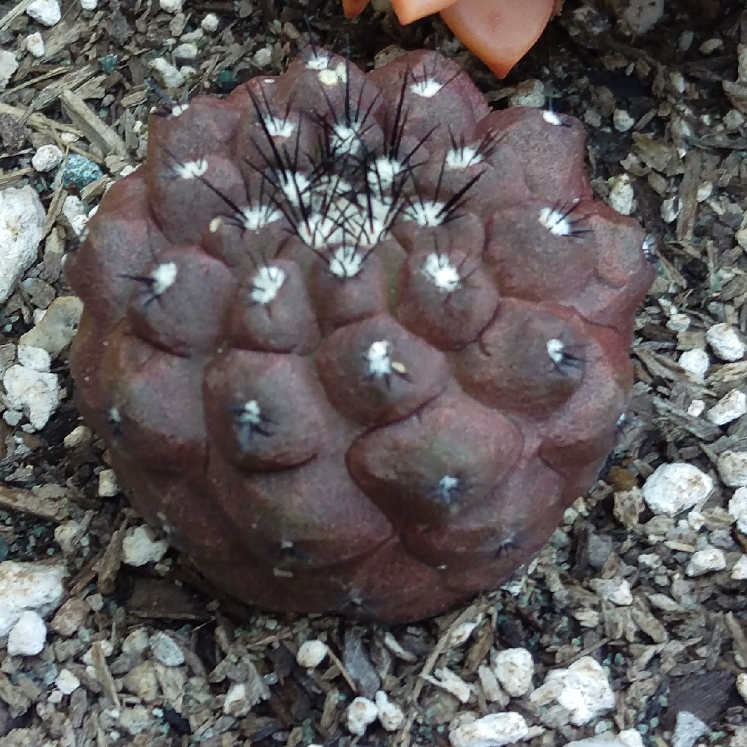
estimated width of the cactus crown: 4.9cm
the pebble at <577, 691> / the cactus crown at <355, 332> distance: 4.9cm
the cactus crown observed depth: 11.5cm
